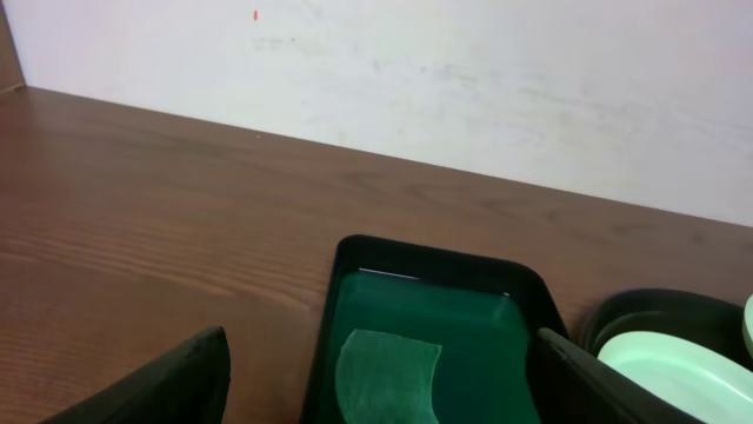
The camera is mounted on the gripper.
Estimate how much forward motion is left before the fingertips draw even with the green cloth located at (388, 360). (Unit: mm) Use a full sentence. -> In the pointing direction, the distance still to close between the jaws and the green cloth located at (388, 360) is 111mm.
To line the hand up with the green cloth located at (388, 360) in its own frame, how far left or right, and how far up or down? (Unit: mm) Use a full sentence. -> The sideways and vertical offset from the gripper's axis to the green cloth located at (388, 360) is 6mm right and 125mm down.
